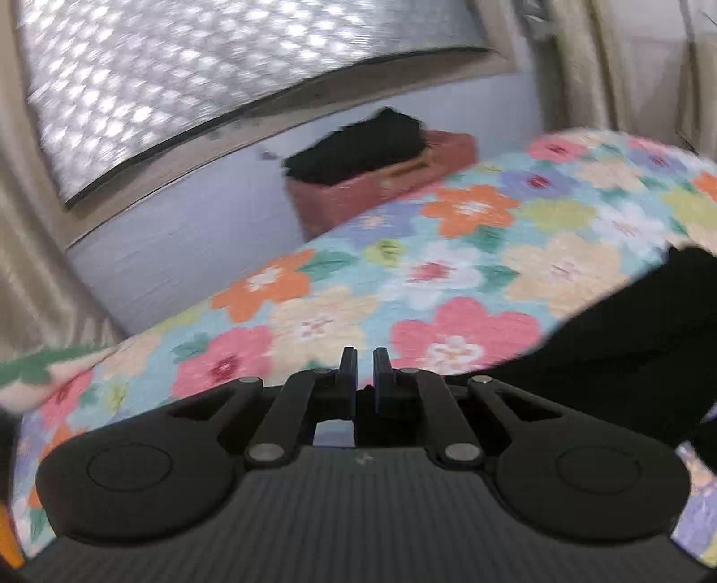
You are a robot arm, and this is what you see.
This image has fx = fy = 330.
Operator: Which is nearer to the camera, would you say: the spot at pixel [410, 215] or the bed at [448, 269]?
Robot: The bed at [448, 269].
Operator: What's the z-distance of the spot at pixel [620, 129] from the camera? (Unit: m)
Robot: 0.915 m.
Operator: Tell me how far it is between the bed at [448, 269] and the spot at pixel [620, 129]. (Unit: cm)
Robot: 116.6 cm.
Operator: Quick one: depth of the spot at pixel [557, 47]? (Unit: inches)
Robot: 33.4 in.
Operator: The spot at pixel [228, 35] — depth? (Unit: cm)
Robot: 61.7 cm.
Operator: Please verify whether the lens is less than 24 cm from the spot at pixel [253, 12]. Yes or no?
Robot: No.
